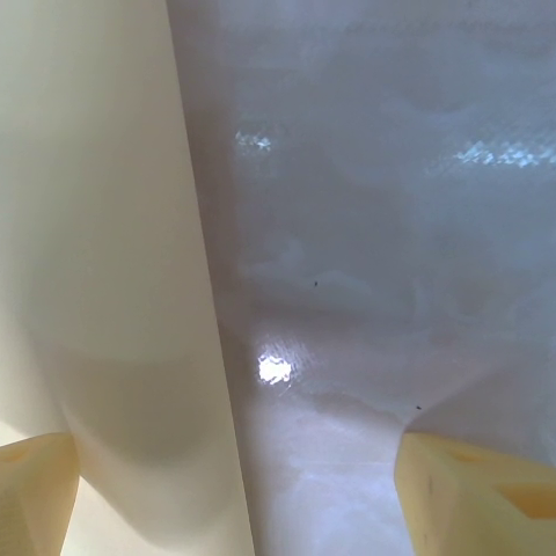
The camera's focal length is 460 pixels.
Measured from the fingertips, the yellow paper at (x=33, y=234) is 6 centimetres away.
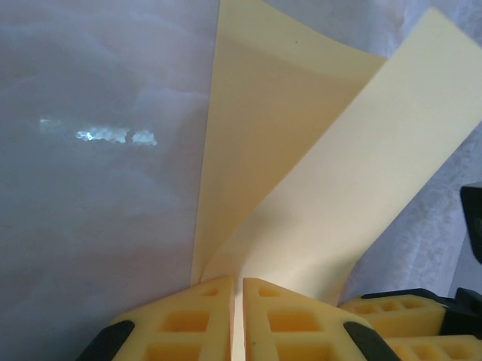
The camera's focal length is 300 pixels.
Measured from the fingertips, the yellow paper at (x=285, y=79) is 7 centimetres away.
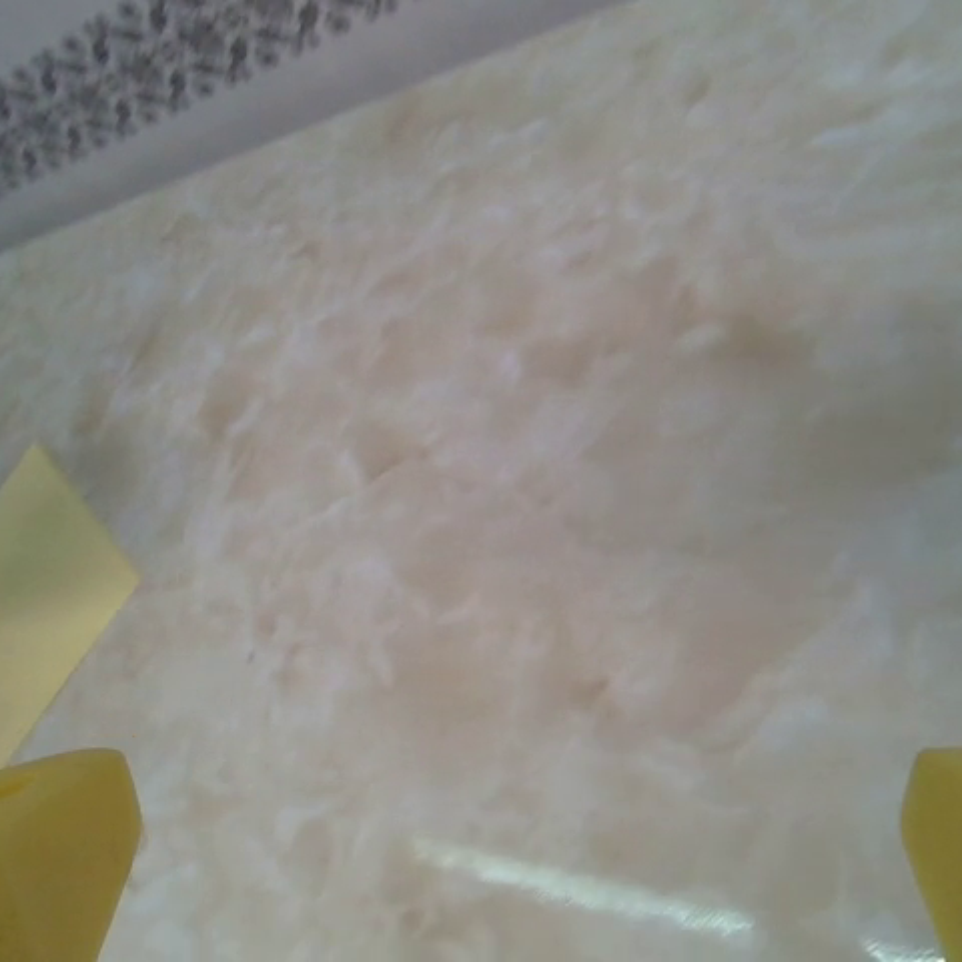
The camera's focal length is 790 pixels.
Measured from the fingertips, the yellow paper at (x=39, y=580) is 42 centimetres away.
